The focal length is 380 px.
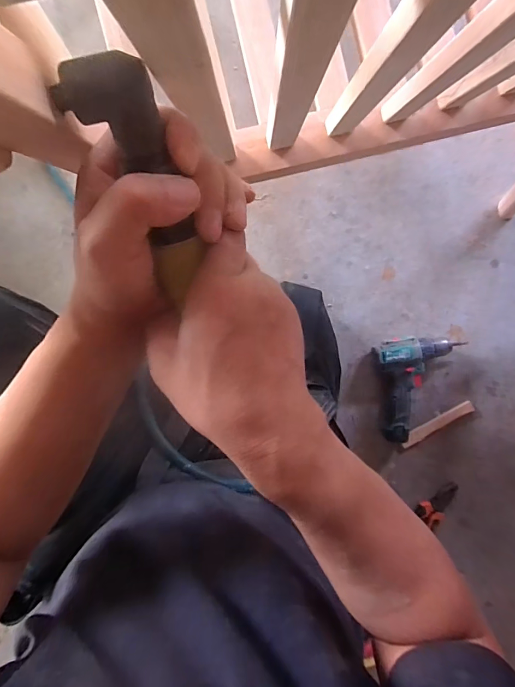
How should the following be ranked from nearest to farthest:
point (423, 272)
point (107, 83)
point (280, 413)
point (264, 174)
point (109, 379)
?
point (107, 83) < point (280, 413) < point (109, 379) < point (264, 174) < point (423, 272)

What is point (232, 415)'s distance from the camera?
8.60 inches

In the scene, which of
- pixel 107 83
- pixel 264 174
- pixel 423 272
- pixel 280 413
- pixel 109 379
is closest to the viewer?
pixel 107 83

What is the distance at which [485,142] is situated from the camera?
2.406 ft

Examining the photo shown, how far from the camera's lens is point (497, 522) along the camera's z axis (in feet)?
2.72

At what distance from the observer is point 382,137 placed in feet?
1.38

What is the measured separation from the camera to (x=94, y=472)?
46.3cm

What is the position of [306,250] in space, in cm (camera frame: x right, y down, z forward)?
(10.5, -19.8, 79.0)

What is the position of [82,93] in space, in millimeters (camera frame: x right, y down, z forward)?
(-84, -120, 176)

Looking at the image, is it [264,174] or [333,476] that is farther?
[264,174]

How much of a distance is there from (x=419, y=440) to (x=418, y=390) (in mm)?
113

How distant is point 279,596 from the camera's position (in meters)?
0.29

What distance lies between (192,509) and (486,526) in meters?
0.73

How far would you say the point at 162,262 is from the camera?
8.79 inches

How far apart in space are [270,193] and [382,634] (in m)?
0.72

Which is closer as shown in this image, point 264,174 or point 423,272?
point 264,174

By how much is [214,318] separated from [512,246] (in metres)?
0.83

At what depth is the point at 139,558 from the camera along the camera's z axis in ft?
1.16

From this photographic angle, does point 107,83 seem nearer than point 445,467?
Yes

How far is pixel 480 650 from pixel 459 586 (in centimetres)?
3.4

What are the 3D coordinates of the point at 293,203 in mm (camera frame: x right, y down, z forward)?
(77, -298, 780)

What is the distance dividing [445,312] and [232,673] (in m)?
0.75

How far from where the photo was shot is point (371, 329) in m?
0.80
